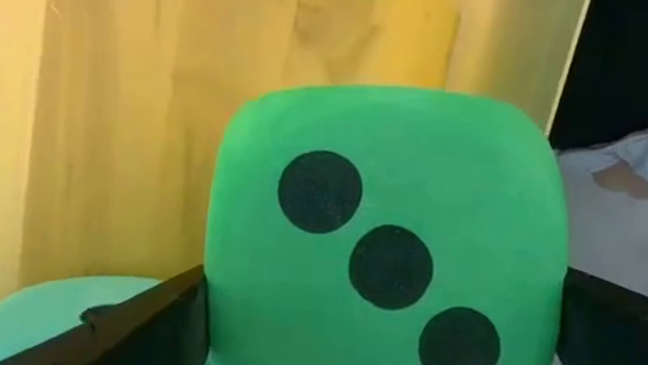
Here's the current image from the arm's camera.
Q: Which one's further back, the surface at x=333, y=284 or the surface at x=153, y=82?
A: the surface at x=153, y=82
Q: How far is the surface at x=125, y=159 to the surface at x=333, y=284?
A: approx. 129 millimetres
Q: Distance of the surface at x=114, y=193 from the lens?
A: approx. 189 millimetres
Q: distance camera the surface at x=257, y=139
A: approx. 95 millimetres
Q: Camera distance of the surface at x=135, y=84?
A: approx. 183 millimetres
